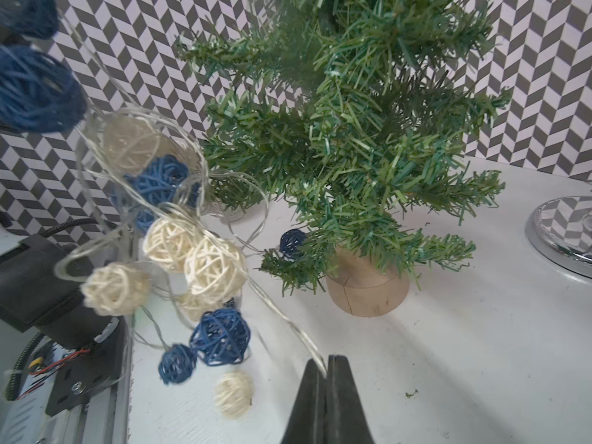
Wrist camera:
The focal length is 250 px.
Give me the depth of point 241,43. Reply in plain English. The camera sees point 241,43 at a depth of 6.4 in.
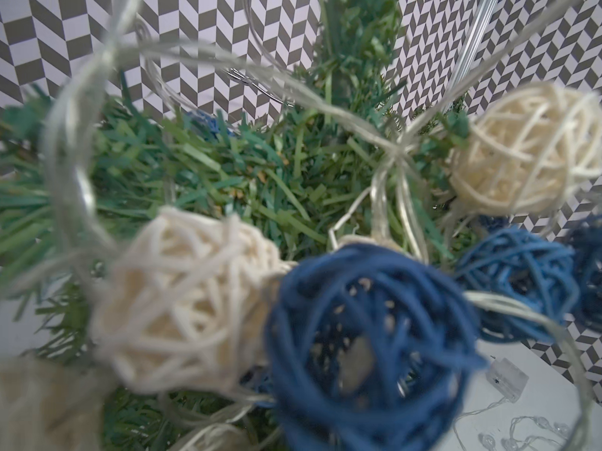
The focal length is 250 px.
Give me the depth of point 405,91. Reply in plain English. The camera sees point 405,91 at a depth of 24.9 in.
